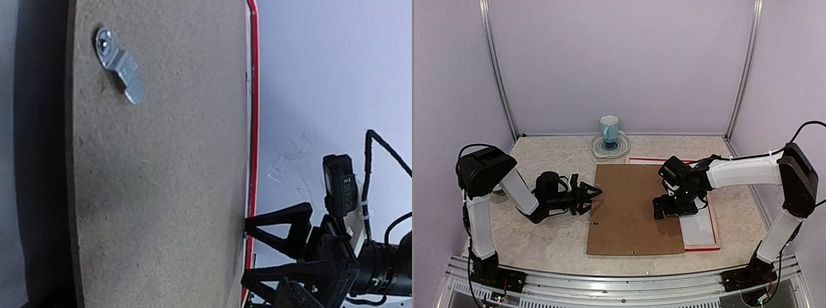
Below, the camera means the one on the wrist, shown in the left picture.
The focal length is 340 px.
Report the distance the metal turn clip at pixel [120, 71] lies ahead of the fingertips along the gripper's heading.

~3.9 cm.

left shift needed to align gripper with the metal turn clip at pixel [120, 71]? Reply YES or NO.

YES.

